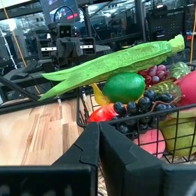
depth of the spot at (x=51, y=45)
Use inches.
Around 21.6 in

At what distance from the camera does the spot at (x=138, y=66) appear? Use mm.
Around 366 mm

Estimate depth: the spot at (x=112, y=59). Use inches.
Around 14.2 in

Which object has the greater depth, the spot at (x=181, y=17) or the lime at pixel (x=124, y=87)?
The spot at (x=181, y=17)

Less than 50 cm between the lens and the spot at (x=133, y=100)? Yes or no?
Yes

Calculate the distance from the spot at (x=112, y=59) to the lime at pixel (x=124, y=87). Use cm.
Around 6.6 cm

